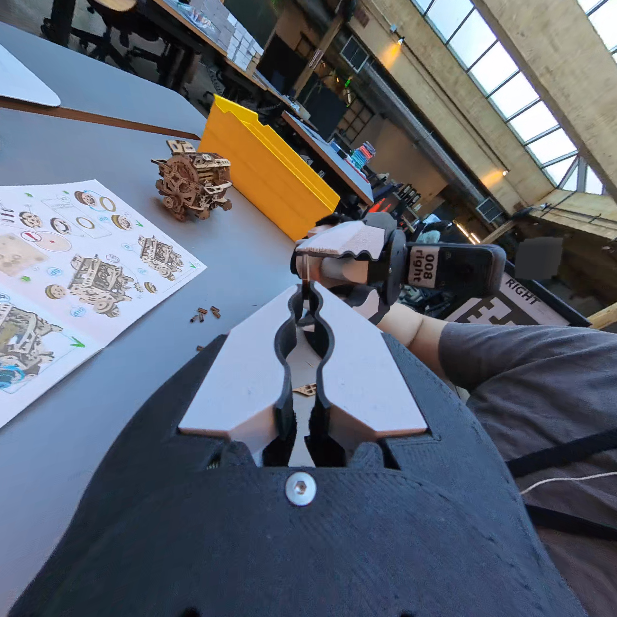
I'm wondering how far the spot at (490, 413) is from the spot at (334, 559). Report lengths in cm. 37.6 cm
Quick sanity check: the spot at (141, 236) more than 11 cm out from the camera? Yes
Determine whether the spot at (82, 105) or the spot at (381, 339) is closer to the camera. The spot at (381, 339)
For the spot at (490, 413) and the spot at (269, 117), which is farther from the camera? The spot at (269, 117)
